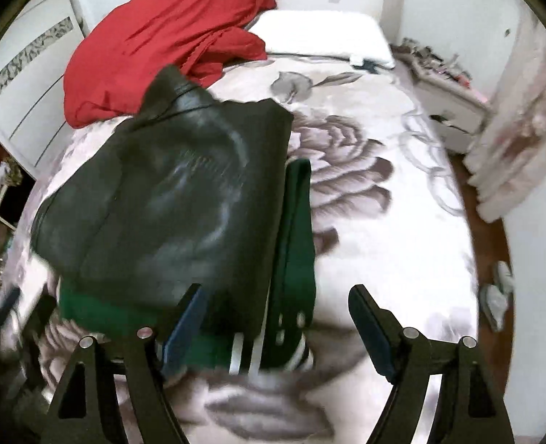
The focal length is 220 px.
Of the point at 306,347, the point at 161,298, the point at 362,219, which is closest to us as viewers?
the point at 161,298

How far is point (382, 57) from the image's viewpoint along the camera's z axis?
0.574 meters

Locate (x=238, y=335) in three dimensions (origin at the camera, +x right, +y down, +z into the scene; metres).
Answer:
(-0.034, 0.109, 0.193)

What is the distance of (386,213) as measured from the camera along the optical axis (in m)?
0.354

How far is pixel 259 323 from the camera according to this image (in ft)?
0.596

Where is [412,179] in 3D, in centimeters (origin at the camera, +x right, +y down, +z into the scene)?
(28.3, -8.8, 38.7)

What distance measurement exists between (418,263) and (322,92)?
0.478 meters

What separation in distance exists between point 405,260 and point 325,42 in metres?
0.753

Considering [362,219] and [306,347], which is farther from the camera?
[362,219]

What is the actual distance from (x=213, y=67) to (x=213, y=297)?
2.299 ft

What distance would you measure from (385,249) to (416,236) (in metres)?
0.074

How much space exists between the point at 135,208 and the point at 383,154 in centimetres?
44.9

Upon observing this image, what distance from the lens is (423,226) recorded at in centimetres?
34.0

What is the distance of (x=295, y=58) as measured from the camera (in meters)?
0.621

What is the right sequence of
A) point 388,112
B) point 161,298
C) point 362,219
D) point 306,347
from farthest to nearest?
point 388,112 → point 362,219 → point 306,347 → point 161,298

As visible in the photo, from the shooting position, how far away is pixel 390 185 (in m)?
0.381

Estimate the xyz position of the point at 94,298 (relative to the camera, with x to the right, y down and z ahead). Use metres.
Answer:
(-0.194, 0.081, 0.174)

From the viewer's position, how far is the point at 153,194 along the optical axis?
172 millimetres

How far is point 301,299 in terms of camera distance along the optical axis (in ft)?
0.709

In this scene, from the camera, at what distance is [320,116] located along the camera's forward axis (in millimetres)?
474

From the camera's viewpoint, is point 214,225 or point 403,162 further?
point 403,162

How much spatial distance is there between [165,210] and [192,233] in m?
0.034
